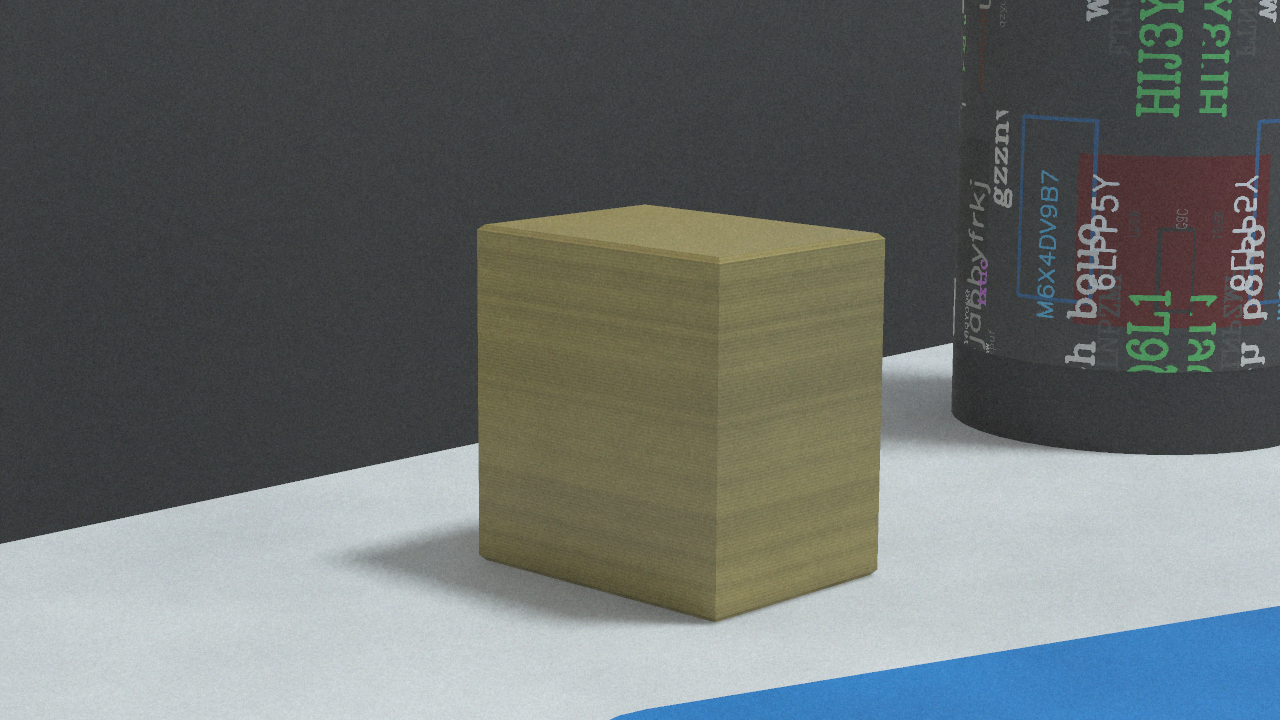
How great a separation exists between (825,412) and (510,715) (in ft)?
0.241

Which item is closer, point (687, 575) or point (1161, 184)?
point (687, 575)

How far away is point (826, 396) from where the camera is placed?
13.77 inches

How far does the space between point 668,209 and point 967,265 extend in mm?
100

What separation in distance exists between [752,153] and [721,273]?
0.430 metres

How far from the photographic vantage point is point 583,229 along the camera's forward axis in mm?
357

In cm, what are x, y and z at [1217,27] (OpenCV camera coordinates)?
(10.0, -5.7, 42.9)

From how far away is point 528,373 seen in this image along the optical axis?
0.358 m

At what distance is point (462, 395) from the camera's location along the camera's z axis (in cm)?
68.1

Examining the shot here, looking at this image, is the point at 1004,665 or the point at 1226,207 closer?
the point at 1004,665

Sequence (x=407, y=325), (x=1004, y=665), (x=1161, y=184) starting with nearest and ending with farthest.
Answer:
(x=1004, y=665), (x=1161, y=184), (x=407, y=325)

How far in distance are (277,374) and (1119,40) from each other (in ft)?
0.897

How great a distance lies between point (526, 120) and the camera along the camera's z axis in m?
0.685

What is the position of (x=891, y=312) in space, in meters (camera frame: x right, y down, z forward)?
(0.083, -0.016, 0.817)

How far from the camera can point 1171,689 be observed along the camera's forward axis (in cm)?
31.0

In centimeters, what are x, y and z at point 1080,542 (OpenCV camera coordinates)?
(6.8, 2.8, 38.3)

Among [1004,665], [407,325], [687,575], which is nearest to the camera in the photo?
[1004,665]

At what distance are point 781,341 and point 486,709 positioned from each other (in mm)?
70

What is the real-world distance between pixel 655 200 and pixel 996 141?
284 millimetres

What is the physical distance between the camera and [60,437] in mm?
587

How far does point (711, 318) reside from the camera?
33.2 cm

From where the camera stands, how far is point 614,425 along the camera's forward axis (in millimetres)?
347
